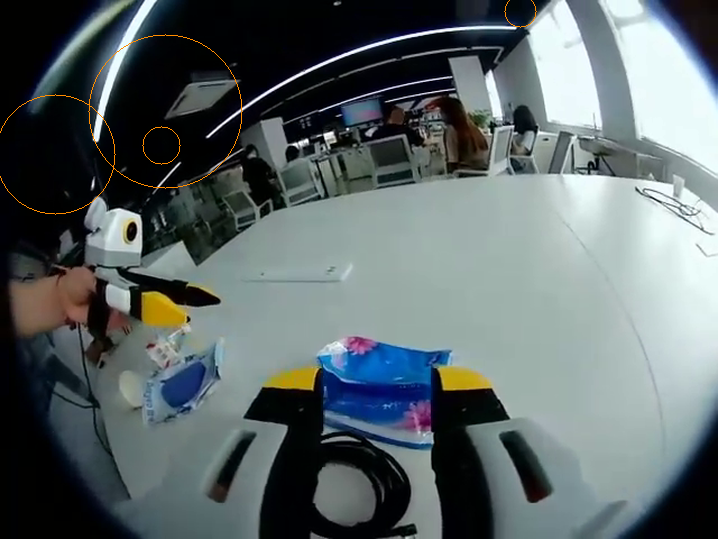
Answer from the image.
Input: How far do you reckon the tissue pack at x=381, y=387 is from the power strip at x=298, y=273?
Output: 13.7 in.
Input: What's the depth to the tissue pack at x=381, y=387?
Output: 7.7 in.
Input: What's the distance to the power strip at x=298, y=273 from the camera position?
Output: 19.2 in.
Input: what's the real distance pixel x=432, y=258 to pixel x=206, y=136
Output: 241.9 in.
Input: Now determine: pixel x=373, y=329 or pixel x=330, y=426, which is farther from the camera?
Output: Pixel x=373, y=329.
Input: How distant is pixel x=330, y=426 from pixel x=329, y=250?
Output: 16.0 in.
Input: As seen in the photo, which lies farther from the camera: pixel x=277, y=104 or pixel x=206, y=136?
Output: Pixel x=277, y=104.
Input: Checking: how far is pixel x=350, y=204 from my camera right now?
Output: 33.7 in.
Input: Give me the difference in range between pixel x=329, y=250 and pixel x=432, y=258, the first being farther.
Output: 5.5 in.
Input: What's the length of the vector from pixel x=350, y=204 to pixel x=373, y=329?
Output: 25.0 in.
